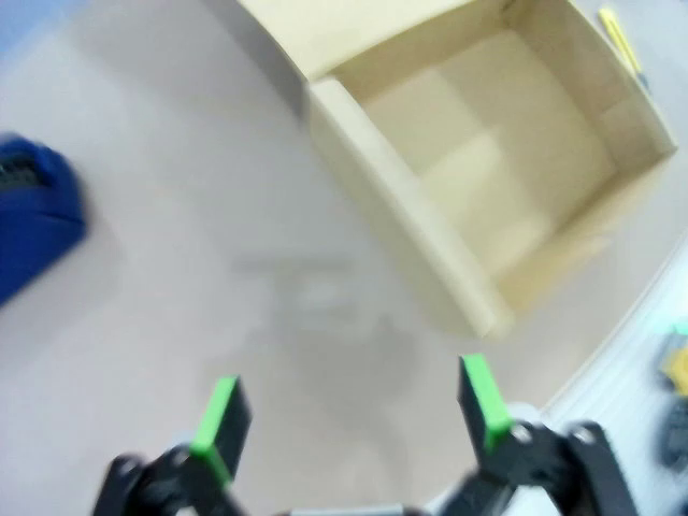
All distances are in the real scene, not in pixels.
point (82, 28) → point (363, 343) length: 0.409 metres
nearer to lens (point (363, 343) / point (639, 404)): point (363, 343)
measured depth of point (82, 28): 0.277 metres
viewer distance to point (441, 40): 0.268 metres
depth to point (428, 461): 0.294 metres
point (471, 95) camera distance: 0.317 metres
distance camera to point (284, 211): 0.290 metres
